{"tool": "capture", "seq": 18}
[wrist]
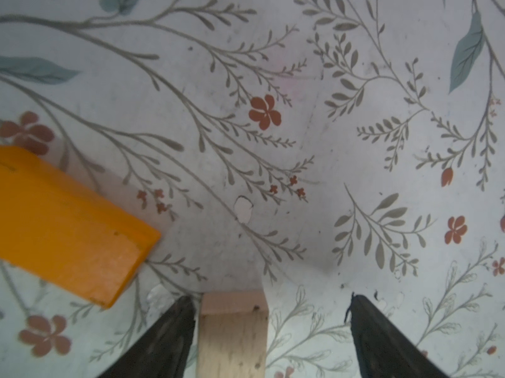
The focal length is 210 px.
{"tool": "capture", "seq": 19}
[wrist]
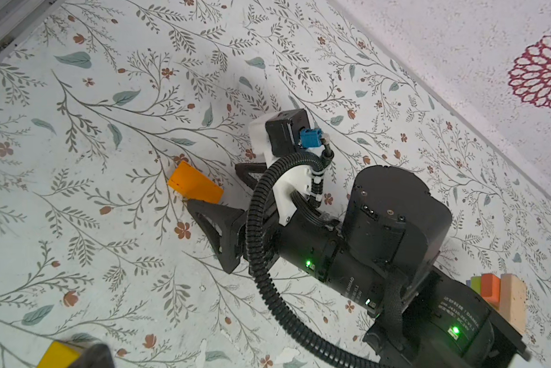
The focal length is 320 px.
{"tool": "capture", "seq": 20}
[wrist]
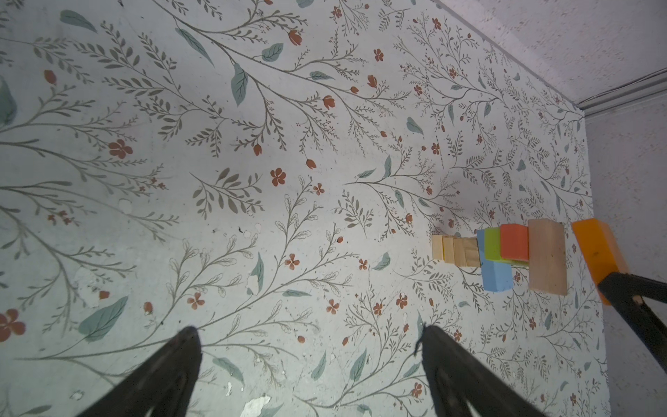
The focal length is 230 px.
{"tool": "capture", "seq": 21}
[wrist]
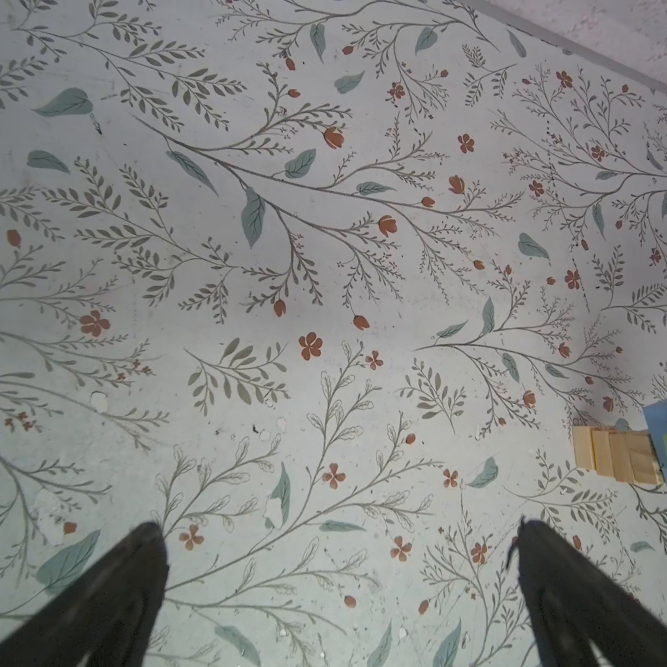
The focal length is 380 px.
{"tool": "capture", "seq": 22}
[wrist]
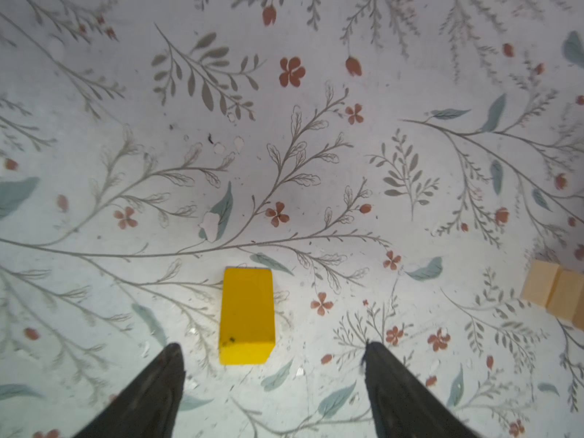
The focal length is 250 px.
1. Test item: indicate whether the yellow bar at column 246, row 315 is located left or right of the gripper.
Easy: left.
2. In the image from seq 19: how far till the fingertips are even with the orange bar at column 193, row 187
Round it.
Approximately 26 cm.
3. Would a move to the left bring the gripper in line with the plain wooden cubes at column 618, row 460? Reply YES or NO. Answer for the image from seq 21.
NO
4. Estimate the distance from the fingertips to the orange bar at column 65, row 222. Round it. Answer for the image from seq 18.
I estimate 8 cm.
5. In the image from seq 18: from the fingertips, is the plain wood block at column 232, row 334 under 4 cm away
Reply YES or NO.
YES
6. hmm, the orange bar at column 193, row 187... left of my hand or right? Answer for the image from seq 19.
Easy: left.
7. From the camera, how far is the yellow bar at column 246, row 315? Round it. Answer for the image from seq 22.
Approximately 13 cm.
